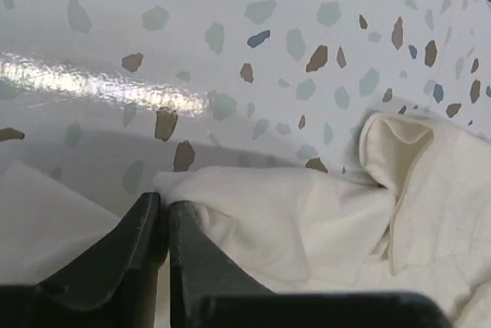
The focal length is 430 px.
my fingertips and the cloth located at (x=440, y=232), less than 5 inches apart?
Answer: No.
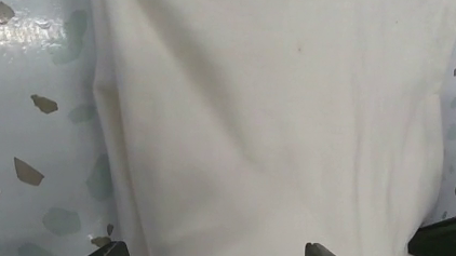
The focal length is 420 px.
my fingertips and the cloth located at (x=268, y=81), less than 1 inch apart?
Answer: No.
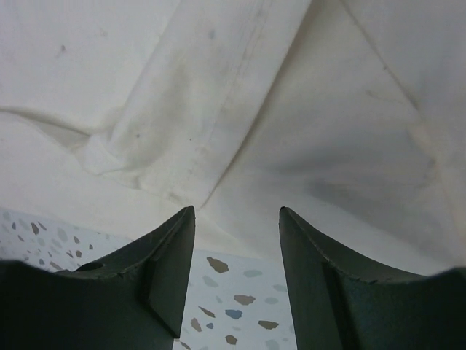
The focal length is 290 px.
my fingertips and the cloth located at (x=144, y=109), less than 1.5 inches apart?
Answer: No.
